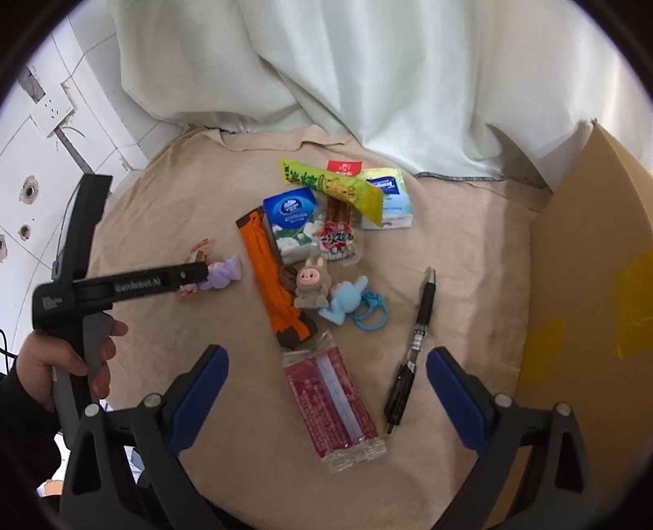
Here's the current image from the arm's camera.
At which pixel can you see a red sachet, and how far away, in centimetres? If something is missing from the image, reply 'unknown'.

345,166, 30.5 centimeters

